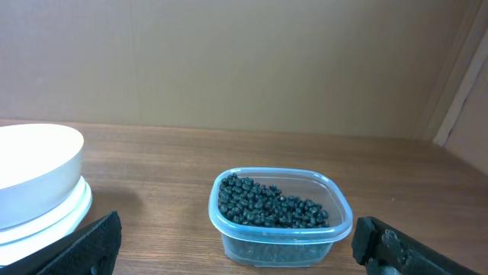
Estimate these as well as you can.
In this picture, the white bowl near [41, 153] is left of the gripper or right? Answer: Left
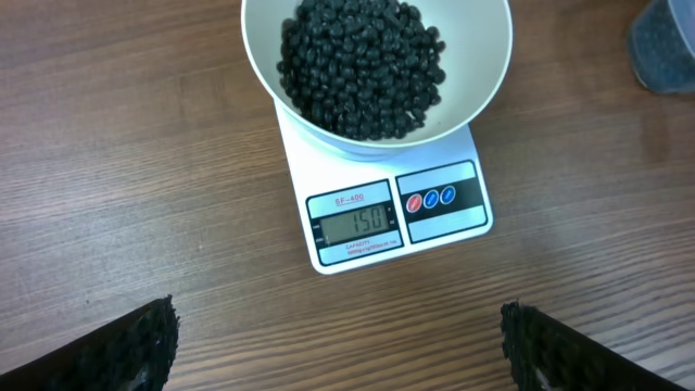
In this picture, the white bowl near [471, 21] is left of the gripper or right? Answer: Right
